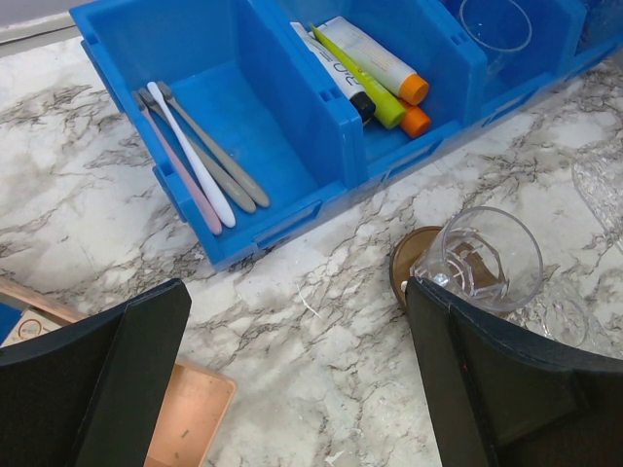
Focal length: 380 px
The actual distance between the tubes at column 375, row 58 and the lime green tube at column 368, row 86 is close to 1.5 inches.
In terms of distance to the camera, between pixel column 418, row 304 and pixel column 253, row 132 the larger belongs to pixel column 253, row 132.
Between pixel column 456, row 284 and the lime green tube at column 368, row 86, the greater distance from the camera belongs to the lime green tube at column 368, row 86.
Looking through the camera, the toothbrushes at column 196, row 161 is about 15.3 inches away.
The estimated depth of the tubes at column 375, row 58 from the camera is 16.8 inches.
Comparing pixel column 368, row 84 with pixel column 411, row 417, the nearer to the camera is pixel column 411, row 417.
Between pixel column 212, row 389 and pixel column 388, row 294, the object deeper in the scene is pixel column 388, row 294.
